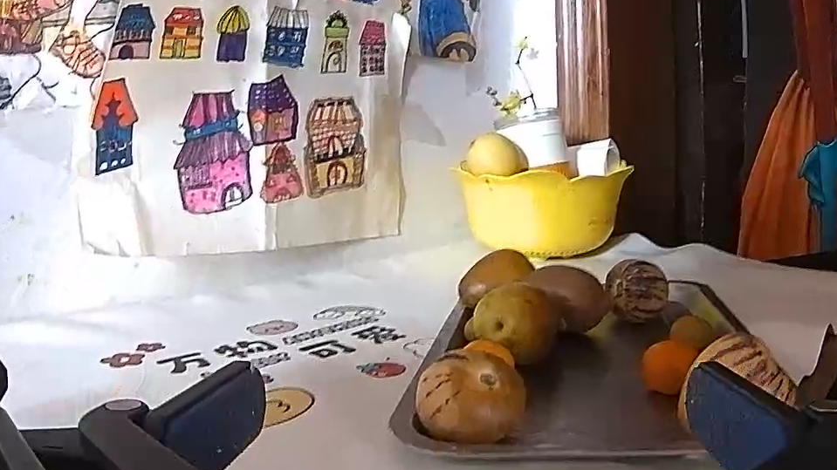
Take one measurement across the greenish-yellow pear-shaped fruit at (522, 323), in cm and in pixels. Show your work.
Physical size ~ 5.1 cm
Opposite edges: (478, 303), (554, 339)
Size in the image = sqrt((554 - 478)**2 + (339 - 303)**2) = 84 px
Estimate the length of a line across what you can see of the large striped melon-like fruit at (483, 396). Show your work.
Physical size ~ 5.0 cm
Opposite edges: (415, 396), (524, 396)
Size in the image = 524 - 415 = 109 px
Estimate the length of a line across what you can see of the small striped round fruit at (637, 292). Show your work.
Physical size ~ 4.6 cm
Opposite edges: (637, 260), (637, 323)
Size in the image = 323 - 260 = 63 px
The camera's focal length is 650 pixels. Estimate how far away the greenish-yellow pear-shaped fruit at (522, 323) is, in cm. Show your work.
Depth = focal length * physical size / size in the image = 650 * 5.1 / 84 = 39.5 cm
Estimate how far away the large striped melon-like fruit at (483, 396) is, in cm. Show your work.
Depth = focal length * physical size / size in the image = 650 * 5.0 / 109 = 29.8 cm
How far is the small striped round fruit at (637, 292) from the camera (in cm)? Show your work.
Depth = focal length * physical size / size in the image = 650 * 4.6 / 63 = 47.5 cm
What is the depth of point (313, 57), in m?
0.643
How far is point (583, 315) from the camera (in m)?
0.438
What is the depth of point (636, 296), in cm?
45.8
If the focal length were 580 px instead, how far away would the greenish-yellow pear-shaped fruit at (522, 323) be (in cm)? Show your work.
Depth = focal length * physical size / size in the image = 580 * 5.1 / 84 = 35.2 cm
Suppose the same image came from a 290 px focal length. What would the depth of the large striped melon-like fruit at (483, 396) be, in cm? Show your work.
Depth = focal length * physical size / size in the image = 290 * 5.0 / 109 = 13.3 cm
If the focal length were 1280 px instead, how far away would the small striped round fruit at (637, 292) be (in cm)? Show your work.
Depth = focal length * physical size / size in the image = 1280 * 4.6 / 63 = 93.5 cm
